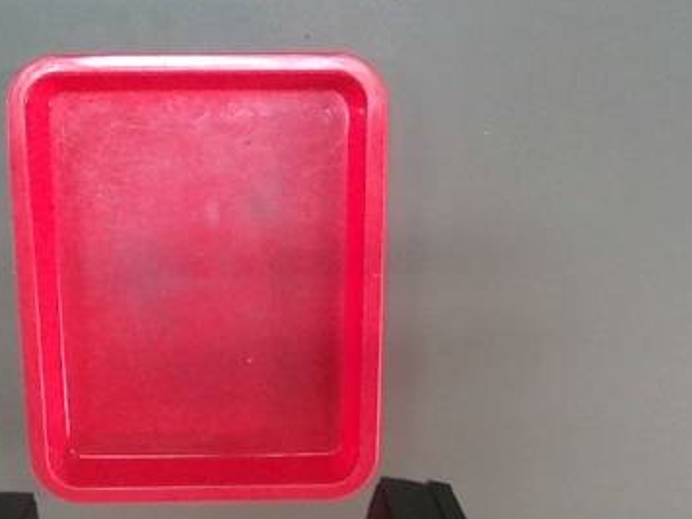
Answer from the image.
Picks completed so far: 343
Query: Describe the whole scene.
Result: An empty red rectangular tray with a raised rim lies on a plain grey surface, with bare space to its right. Two dark gripper fingers poke in at the bottom edge, one in the left corner and one just right of the tray.
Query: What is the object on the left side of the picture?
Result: It is an empty red tray with rounded corners.
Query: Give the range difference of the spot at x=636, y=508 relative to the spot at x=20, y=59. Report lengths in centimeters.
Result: From the camera, the spot at x=636, y=508 is more distant than the spot at x=20, y=59 by 13.0 centimetres.
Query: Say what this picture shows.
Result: The picture shows an empty red tray on a grey surface, with the dark tips of a gripper at the bottom edge.
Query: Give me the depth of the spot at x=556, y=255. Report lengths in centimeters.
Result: Seen from the camera, the spot at x=556, y=255 lies at a depth of 59.6 centimetres.
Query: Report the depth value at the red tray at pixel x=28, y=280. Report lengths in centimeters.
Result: The distance between the lens and the red tray at pixel x=28, y=280 is 52.4 centimetres.
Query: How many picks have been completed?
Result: 343 picks
